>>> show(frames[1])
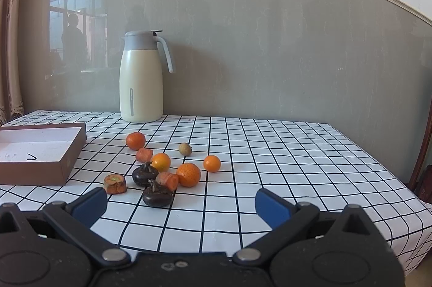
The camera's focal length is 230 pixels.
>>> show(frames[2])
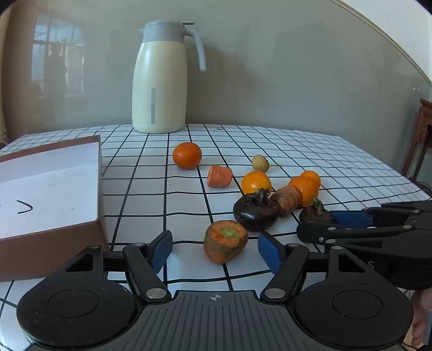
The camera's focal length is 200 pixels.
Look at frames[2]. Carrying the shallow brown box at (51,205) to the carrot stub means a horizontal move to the right in the frame.
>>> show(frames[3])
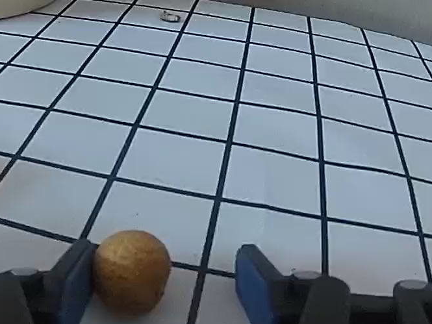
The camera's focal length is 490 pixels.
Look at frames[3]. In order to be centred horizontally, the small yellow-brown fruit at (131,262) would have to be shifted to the right.
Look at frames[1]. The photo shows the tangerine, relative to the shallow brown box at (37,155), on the right.
